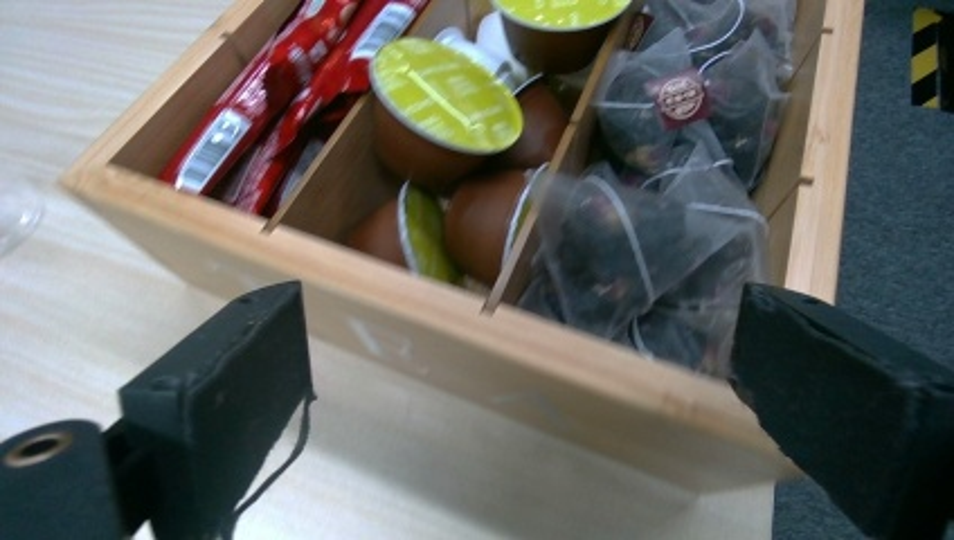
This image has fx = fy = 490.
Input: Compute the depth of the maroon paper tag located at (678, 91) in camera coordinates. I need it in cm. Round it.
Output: 18 cm
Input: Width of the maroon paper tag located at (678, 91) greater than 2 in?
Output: no
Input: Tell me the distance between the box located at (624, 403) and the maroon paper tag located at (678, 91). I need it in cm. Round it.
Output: 12 cm
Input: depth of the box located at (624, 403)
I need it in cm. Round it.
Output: 12 cm
